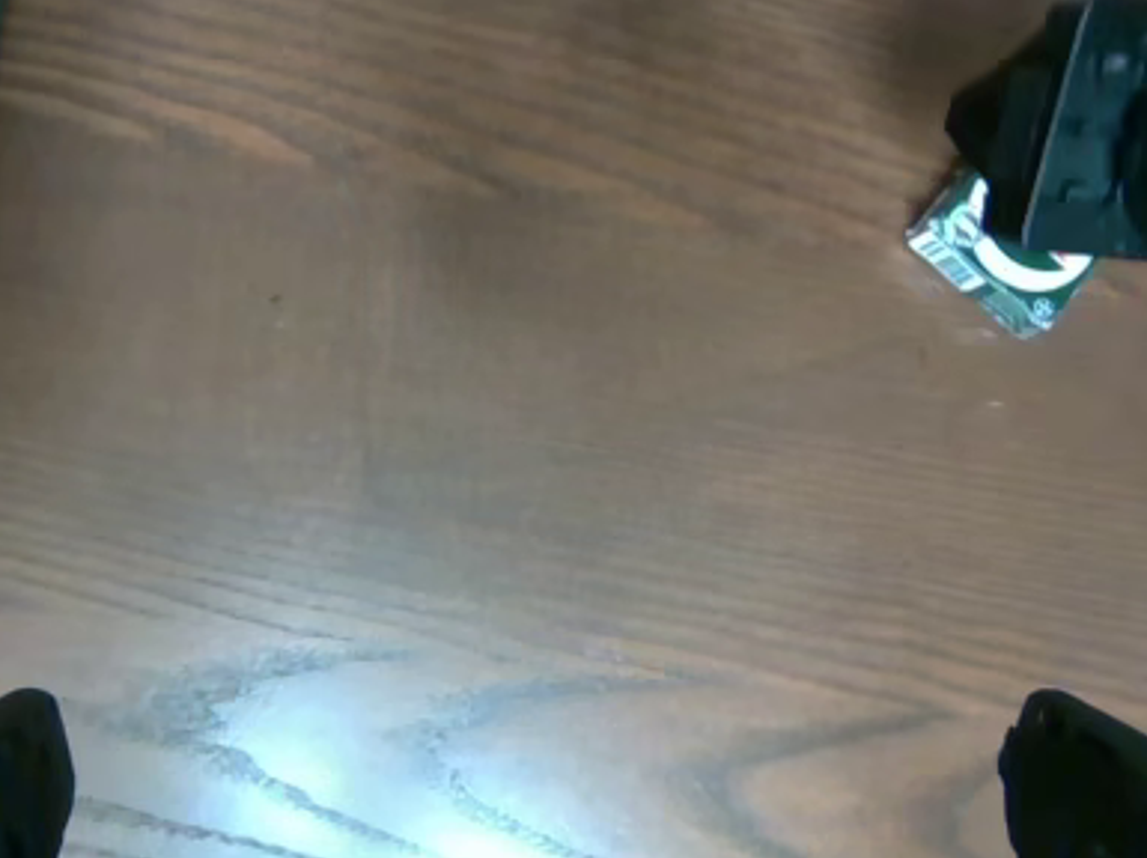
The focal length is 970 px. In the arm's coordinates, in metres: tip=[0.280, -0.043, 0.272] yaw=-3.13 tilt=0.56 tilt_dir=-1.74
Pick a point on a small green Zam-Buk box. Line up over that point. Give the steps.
Small green Zam-Buk box: pixel (1002, 287)
Going straight down, the gripper lands at: (444, 562)
Offset right in the picture ≈ 0.219 m
Offset up in the picture ≈ 0.109 m
Picture right, in the arm's axes = (cos(yaw), sin(yaw)) = (cos(-3.13), sin(-3.13)) = (-1.000, -0.012)
Picture up, in the arm's axes = (-sin(yaw), cos(yaw)) = (0.012, -1.000)
Move = offset right · picture right + offset up · picture up = 0.219 · (-1.000, -0.012) + 0.109 · (0.012, -1.000) = (-0.218, -0.112) m
Goal = tip + move = (0.280, -0.043) + (-0.218, -0.112) = (0.062, -0.155) m
Length of the move = √((-0.218)² + (-0.112)²) = 0.245 m
Already lined up (within 0.02 m)? 0.245 ≥ 0.02, so no
